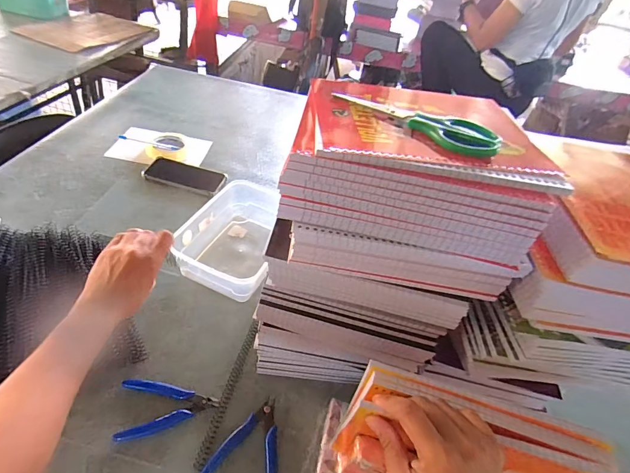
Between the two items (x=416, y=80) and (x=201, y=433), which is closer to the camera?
(x=201, y=433)

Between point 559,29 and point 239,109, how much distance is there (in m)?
1.393

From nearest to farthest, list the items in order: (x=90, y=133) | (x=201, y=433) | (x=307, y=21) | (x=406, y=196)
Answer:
(x=406, y=196)
(x=201, y=433)
(x=90, y=133)
(x=307, y=21)

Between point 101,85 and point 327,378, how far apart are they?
2.701 m

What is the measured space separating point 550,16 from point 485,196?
178.3 centimetres

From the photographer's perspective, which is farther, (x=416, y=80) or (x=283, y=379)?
(x=416, y=80)

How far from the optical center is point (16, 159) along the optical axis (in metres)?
0.729

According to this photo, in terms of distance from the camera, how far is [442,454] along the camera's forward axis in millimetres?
256

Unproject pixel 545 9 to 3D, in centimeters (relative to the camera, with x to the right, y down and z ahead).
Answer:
(91.0, -89.9, 161.9)

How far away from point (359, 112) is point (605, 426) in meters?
0.553

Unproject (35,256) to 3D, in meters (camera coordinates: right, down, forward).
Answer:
(-0.390, 0.028, 0.464)

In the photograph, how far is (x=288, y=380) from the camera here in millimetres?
484

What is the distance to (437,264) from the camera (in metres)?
0.324

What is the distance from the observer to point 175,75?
1.224 meters

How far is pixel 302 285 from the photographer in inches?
14.88

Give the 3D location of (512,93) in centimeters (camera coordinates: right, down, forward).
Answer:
(88.6, -64.4, 180.8)

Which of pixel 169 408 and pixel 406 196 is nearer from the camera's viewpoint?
pixel 406 196

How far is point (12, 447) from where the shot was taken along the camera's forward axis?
0.230 metres

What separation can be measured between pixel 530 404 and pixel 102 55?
1985 mm

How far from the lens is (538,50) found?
5.702 feet

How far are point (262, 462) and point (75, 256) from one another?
38.1 cm

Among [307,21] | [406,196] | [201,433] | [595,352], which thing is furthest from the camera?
[307,21]

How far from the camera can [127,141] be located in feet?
2.691
